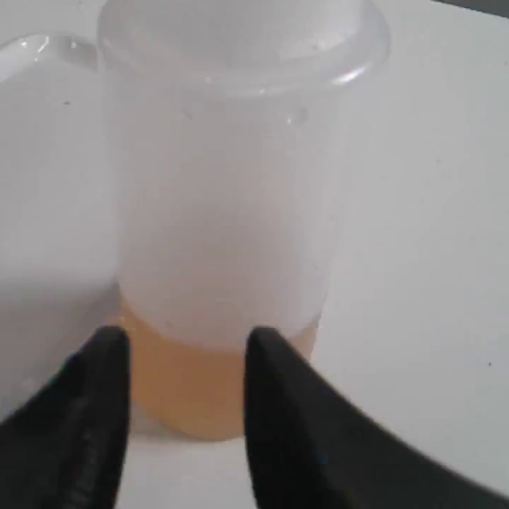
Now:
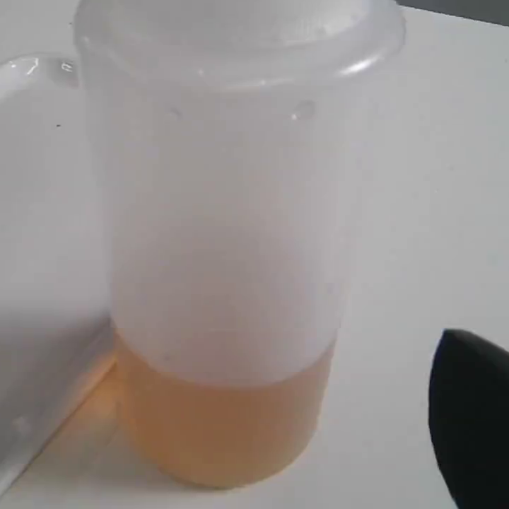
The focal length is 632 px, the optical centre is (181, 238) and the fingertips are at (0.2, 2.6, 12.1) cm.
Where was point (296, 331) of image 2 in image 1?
[284, 305]
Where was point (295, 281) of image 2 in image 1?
[283, 260]
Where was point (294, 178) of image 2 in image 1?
[287, 173]
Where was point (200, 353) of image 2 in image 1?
[199, 321]
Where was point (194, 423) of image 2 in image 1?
[192, 381]
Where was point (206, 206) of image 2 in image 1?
[209, 195]
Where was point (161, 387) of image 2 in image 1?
[163, 349]
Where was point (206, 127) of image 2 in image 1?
[212, 127]
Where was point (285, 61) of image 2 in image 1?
[283, 73]
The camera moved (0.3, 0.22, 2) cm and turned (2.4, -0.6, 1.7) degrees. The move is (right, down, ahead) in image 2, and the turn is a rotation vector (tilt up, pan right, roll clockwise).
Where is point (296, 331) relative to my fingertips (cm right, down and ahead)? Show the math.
In image 1: (284, 305)
Lens distortion: small
Corrected for the turn = (284, 305) rotated by (-2.4, 0.6, -1.7) degrees = (294, 329)
Disparity in x = 294 - 296 = -2 px, too small to triangulate
Estimated depth: about 16.5 cm
Right of the camera = (x - centre x) * depth / focal length = (296 - 181) * 16.5 / 632 = 3.0 cm
Down from the camera = (y - centre y) * depth / focal length = (331 - 238) * 16.5 / 632 = 2.4 cm
Offset = (right, down, depth) - fingertips = (3.0, 2.4, 16.5) - (0.2, 2.6, 12.1) = (2.8, -0.2, 4.4) cm
Between the fingers? no
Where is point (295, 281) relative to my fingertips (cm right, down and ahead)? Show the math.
In image 1: (283, 260)
Lens distortion: small
Corrected for the turn = (283, 260) rotated by (-2.4, 0.6, -1.7) degrees = (291, 283)
Disparity in x = 291 - 295 = -4 px, too small to triangulate
Estimated depth: about 15.1 cm
Right of the camera = (x - centre x) * depth / focal length = (295 - 181) * 15.1 / 632 = 2.7 cm
Down from the camera = (y - centre y) * depth / focal length = (281 - 238) * 15.1 / 632 = 1.0 cm
Offset = (right, down, depth) - fingertips = (2.7, 1.0, 15.1) - (0.2, 2.6, 12.1) = (2.5, -1.6, 3.0) cm
Between the fingers? no
